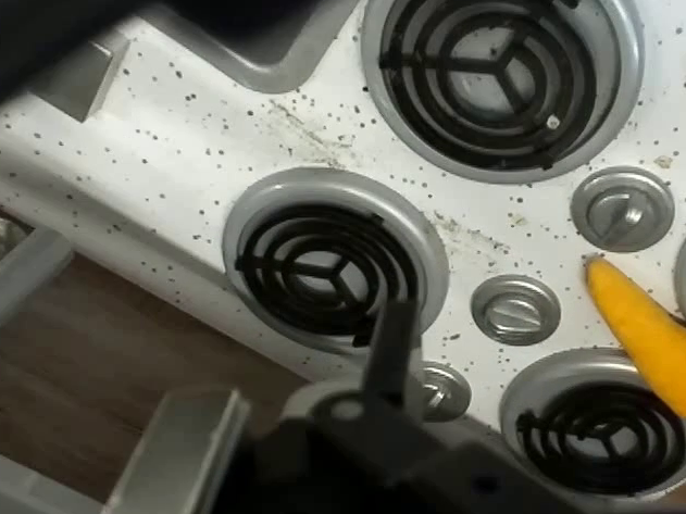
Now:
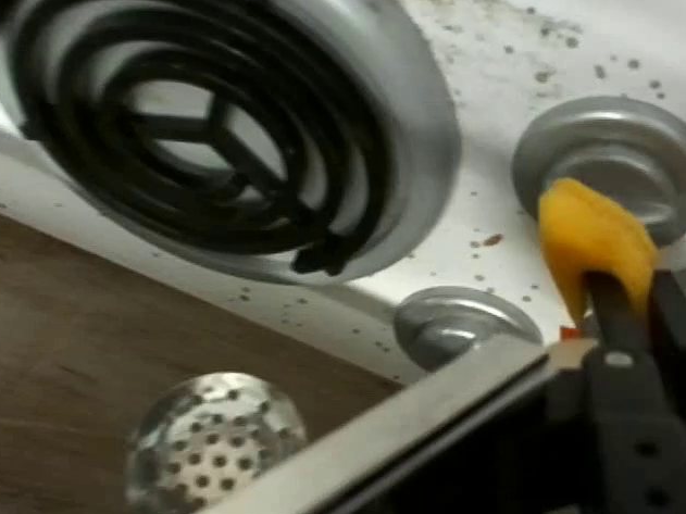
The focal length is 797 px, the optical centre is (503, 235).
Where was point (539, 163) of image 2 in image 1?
[484, 301]
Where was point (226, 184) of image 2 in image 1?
[332, 299]
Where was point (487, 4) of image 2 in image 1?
[473, 234]
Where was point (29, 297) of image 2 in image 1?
[188, 353]
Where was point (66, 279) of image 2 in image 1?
[205, 345]
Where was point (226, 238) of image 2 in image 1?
[319, 326]
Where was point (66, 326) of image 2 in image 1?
[206, 371]
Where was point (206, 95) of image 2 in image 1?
[336, 257]
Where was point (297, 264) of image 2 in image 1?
[354, 343]
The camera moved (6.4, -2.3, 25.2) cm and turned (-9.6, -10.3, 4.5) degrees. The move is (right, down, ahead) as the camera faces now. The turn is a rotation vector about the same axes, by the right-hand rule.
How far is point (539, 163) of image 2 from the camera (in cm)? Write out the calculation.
In image 1: (484, 301)
Lens distortion: small
Without the rotation = (484, 301) rotated by (9.6, 10.3, -4.5) degrees = (629, 163)
Parallax in x = 629 - 539 = 90 px
Pixels from centre = 629 - 503 = 126 px
Depth = (focal length * move right - pixels from centre * move ahead) / parallax = (797 * 6.4 - 126 * 25.2) / 90 = (5100.8 - 3175.2) / 90 = 1925.6 / 90 = 21.4 cm
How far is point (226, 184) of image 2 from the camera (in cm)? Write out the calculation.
In image 1: (332, 299)
Lens distortion: small
Without the rotation = (332, 299) rotated by (9.6, 10.3, -4.5) degrees = (478, 172)
Parallax in x = 478 - 226 = 252 px
Pixels from centre = 478 - 503 = -25 px
Depth = (focal length * move right - pixels from centre * move ahead) / parallax = (797 * 6.4 - (-25) * 25.2) / 252 = (5100.8 - (-630)) / 252 = 5730.8 / 252 = 22.7 cm
